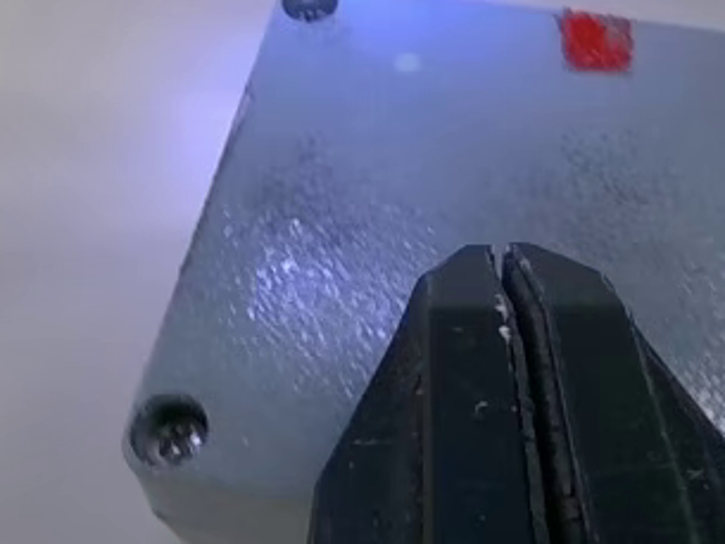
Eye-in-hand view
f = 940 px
1. How far apart, point to point, are the lid at 540,212 and point 345,131?
1: 2.5 centimetres
2: 1.4 centimetres
1
2. Tell me how far into the scene the lid at 540,212 sits, measured from the camera.
1: 19.2 centimetres
2: 5.8 centimetres
3: 10.6 centimetres
4: 3.2 centimetres
3
3. Order point 500,386 and point 676,219 by distance to the camera: which is closest?
1: point 676,219
2: point 500,386
2
4. Determine whether point 179,293 is positioned at a distance of less than 20 centimetres from the camera.
1: Yes
2: No
1
5. Is the camera closer to point 676,476 than to point 265,340?
1: Yes
2: No
1
6. Find the depth of point 345,131.
1: 5.4 centimetres
2: 11.2 centimetres
3: 23.4 centimetres
2
7. How far does point 376,203 lie from the point of view of this shot?
1: 4.5 centimetres
2: 7.0 centimetres
3: 10.7 centimetres
4: 3.0 centimetres
3
